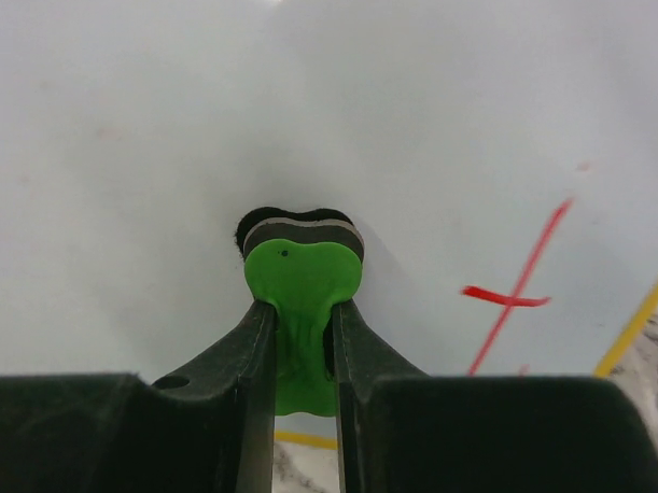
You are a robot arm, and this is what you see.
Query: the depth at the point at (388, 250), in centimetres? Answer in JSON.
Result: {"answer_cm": 16.8}
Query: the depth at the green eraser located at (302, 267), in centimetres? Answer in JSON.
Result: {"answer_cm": 12.2}
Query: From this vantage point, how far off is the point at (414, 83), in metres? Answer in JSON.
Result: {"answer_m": 0.149}
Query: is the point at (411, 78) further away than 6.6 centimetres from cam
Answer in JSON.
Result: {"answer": true}
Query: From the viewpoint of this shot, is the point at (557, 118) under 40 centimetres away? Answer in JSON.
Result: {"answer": true}
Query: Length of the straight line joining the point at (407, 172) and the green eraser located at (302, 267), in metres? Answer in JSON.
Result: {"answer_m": 0.062}
